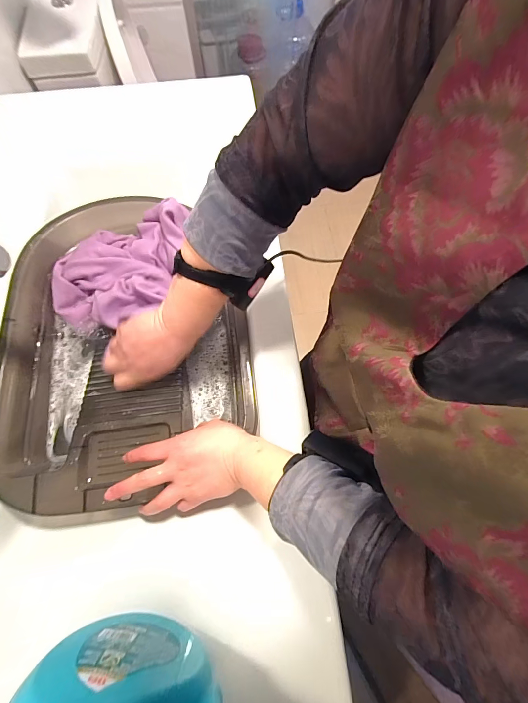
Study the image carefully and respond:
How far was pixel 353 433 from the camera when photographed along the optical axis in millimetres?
314

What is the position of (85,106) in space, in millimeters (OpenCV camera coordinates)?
(-371, -510, 654)

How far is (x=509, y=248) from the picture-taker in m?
0.123

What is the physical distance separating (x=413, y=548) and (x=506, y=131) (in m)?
0.234

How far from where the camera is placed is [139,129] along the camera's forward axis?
715mm

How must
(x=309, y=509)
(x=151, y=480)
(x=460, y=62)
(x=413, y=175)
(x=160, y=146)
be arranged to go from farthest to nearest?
1. (x=160, y=146)
2. (x=151, y=480)
3. (x=309, y=509)
4. (x=413, y=175)
5. (x=460, y=62)

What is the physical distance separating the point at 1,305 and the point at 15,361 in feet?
0.264

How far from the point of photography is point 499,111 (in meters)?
0.124

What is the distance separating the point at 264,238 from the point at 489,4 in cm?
21.3

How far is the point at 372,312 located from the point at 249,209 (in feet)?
0.470

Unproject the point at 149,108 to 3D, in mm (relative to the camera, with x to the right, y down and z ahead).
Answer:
(-246, -523, 677)

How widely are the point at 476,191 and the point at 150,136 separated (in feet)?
2.695

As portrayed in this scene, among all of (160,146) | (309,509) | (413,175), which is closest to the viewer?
(413,175)

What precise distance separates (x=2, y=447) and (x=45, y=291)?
23.8 cm

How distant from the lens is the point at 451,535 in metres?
0.159

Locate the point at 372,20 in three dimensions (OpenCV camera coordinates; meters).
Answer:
(0.056, -0.170, 0.162)

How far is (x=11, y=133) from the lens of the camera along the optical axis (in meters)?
0.661

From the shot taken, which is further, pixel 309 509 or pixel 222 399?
pixel 222 399

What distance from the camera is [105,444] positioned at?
0.399m

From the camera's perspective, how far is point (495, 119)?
0.125m

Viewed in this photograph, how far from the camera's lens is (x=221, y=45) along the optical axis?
1809 mm

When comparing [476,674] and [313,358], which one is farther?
[313,358]
